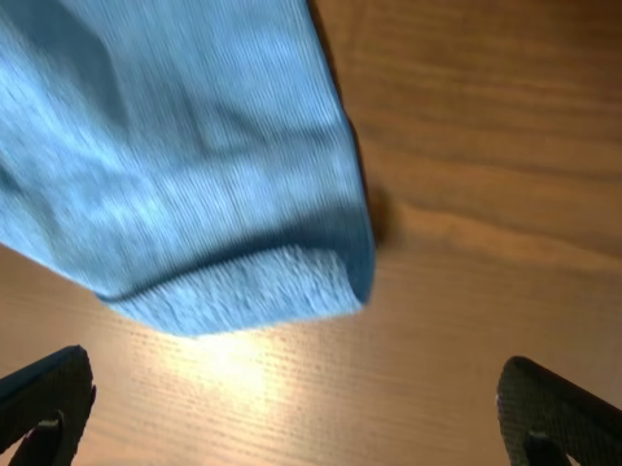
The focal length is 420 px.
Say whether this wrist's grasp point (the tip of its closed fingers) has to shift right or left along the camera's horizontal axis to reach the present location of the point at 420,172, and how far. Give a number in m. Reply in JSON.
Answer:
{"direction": "right", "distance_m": 0.058}

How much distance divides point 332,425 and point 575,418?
20.5cm

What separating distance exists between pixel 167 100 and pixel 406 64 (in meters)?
0.12

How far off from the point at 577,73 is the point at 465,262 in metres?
0.10

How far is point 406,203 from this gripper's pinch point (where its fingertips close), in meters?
0.14

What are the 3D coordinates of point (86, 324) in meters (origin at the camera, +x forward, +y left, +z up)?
(0.260, 0.143, -0.058)

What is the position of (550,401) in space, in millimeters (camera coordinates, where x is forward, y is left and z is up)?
(79, -44, -31)

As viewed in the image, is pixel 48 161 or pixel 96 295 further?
pixel 96 295

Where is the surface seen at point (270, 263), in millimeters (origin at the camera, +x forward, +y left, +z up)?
(224, 22, -16)

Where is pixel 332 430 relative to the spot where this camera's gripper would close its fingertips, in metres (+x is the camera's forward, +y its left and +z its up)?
(0.163, -0.017, -0.086)

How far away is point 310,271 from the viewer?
22.0cm

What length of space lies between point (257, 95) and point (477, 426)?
8.67 inches

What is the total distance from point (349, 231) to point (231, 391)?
127 mm

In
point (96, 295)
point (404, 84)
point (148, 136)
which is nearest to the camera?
point (404, 84)

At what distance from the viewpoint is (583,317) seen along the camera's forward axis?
8.64 inches

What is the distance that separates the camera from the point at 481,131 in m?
0.20

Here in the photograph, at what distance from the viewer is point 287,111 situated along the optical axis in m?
0.21

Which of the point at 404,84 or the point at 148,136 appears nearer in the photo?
the point at 404,84

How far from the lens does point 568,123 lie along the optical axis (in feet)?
0.65

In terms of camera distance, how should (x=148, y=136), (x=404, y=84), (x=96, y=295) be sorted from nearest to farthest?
1. (x=404, y=84)
2. (x=148, y=136)
3. (x=96, y=295)

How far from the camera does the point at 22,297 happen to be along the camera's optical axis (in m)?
0.26

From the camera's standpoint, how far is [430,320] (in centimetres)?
23.0

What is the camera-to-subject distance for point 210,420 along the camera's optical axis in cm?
26.7

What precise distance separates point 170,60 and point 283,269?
4.83 inches

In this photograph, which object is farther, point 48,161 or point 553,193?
point 48,161

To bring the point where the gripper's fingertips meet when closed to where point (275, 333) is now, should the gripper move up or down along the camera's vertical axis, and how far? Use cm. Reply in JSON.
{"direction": "down", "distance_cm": 2.4}

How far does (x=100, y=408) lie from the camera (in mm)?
277
